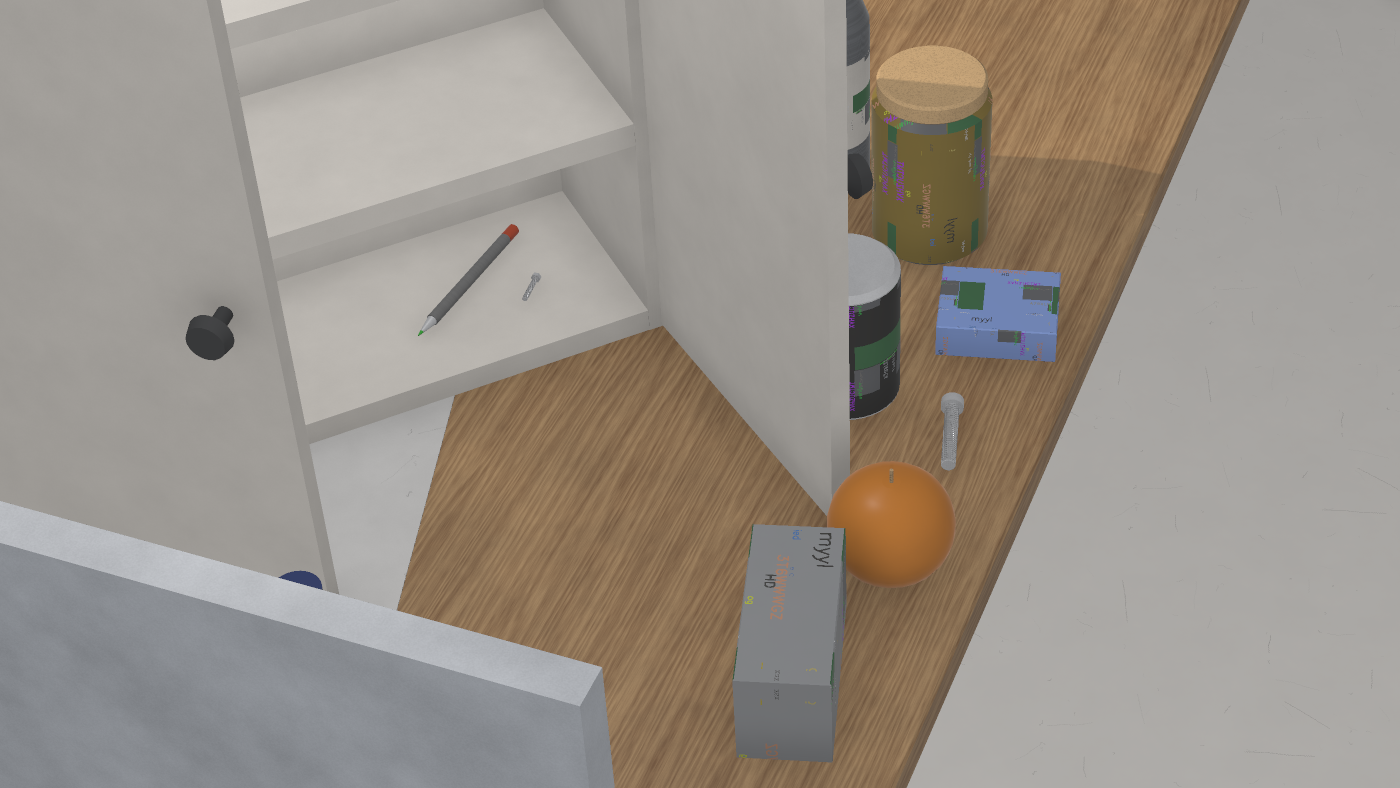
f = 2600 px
Could you figure out which of the jar and the box seen at x=790, y=643 is farther away? -> jar
How wide does the box seen at x=790, y=643 measure? I need it in m. -> 0.06
how long is the thing, the box seen at x=790, y=643
I need it in m. -> 0.14
How distant is the bolt seen at x=950, y=428 from the box seen at x=790, y=643? I need it in m. -> 0.27
Quick one: depth of the pen? I need it in m. -> 1.86
